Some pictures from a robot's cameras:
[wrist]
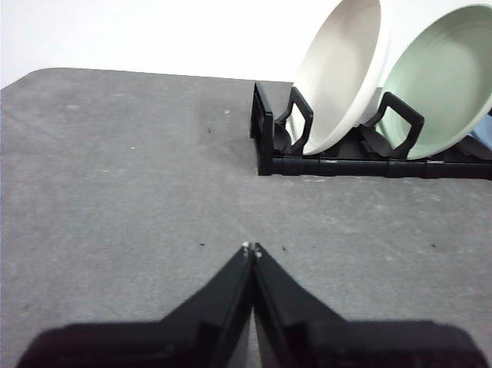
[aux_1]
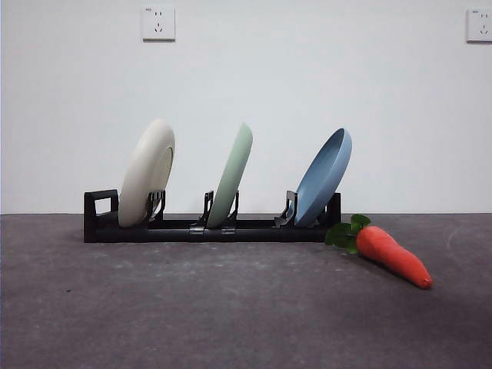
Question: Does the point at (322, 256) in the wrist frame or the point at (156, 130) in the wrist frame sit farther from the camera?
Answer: point at (156, 130) in the wrist frame

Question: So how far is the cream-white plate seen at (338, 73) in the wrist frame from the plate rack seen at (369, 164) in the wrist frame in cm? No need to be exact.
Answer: 13

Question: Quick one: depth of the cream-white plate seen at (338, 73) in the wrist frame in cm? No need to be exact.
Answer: 45

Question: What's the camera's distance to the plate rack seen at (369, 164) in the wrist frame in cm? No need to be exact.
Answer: 43

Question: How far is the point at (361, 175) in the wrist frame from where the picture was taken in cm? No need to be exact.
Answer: 44

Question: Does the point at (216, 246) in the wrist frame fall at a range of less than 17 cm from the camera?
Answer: No

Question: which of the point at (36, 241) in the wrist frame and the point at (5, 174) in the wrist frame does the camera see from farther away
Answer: point at (5, 174) in the wrist frame

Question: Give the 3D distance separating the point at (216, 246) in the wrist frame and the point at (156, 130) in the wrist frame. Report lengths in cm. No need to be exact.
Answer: 25

